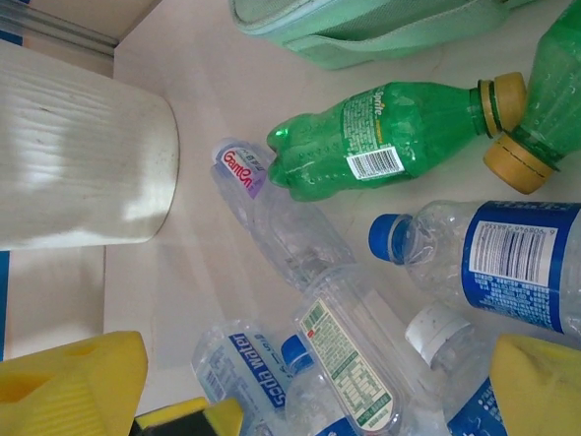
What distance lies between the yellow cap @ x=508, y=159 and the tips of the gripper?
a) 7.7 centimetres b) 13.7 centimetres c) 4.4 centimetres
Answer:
b
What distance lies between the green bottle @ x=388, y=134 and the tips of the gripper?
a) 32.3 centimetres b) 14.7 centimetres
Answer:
b
